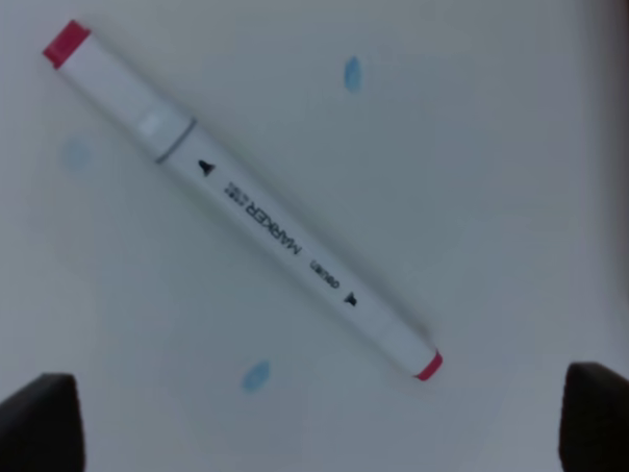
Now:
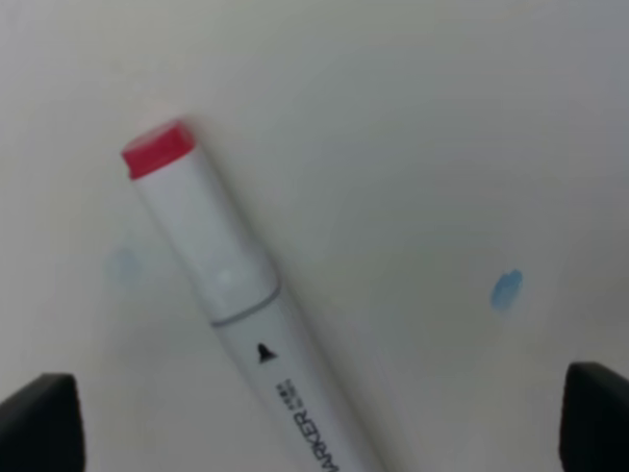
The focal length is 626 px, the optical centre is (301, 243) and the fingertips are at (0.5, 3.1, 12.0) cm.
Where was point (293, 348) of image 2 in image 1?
[225, 159]
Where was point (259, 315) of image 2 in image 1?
[189, 139]
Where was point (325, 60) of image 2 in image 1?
out of view
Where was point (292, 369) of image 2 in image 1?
[230, 174]
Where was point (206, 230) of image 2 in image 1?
[123, 89]
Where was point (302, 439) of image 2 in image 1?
[258, 225]
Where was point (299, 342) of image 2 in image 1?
[226, 151]
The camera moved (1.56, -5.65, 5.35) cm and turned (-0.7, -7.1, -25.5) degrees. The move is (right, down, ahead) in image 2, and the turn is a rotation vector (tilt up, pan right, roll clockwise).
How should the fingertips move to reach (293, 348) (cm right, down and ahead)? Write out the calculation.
In image 1: (225, 159)
Lens distortion: small
With the camera's turn undone = (225, 159) rotated by (0.7, 7.1, 25.5) degrees = (345, 144)
Parallax in y = 144 − 348 = -204 px
Pixels from centre = 144 − 243 = -99 px
Depth = (focal length × move down − pixels from centre × move ahead) / parallax = (626 × (-5.65) − (-99) × 5.35) / (-204) = (-3536.9 − (-529.65)) / (-204) = -3007.25 / (-204) = 14.7 cm
Right of the camera = (x − centre x) × depth / focal length = (293 − 301) × 14.7 / 626 = -0.2 cm
Down from the camera = (y − centre y) × depth / focal length = (348 − 243) × 14.7 / 626 = 2.5 cm
From the fingertips = (right, down, depth) − fingertips = (-0.2, 2.5, 14.7) − (0.5, 3.1, 12.0) = (-0.7, -0.6, 2.7) cm
Between the fingers? no
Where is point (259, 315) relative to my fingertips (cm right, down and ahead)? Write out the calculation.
In image 1: (189, 139)
Lens distortion: small
With the camera's turn undone = (189, 139) rotated by (0.7, 7.1, 25.5) degrees = (322, 111)
Parallax in y = 111 − 315 = -204 px
Pixels from centre = 111 − 243 = -132 px
Depth = (focal length × move down − pixels from centre × move ahead) / parallax = (626 × (-5.65) − (-132) × 5.35) / (-204) = (-3536.9 − (-706.2)) / (-204) = -2830.7 / (-204) = 13.9 cm
Right of the camera = (x − centre x) × depth / focal length = (259 − 301) × 13.9 / 626 = -0.9 cm
Down from the camera = (y − centre y) × depth / focal length = (315 − 243) × 13.9 / 626 = 1.6 cm
From the fingertips = (right, down, depth) − fingertips = (-0.9, 1.6, 13.9) − (0.5, 3.1, 12.0) = (-1.4, -1.5, 1.9) cm
Between the fingers? no
